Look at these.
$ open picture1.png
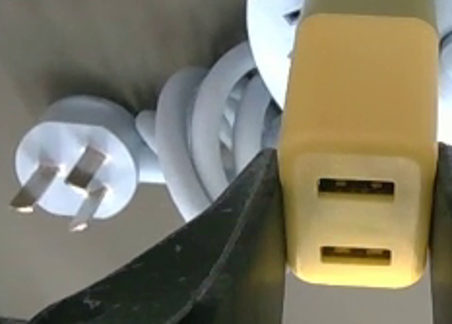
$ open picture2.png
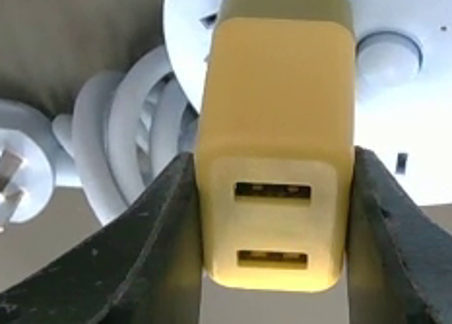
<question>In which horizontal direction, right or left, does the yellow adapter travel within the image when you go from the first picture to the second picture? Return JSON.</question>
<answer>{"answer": "left"}</answer>
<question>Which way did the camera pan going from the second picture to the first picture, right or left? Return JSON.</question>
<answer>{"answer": "left"}</answer>
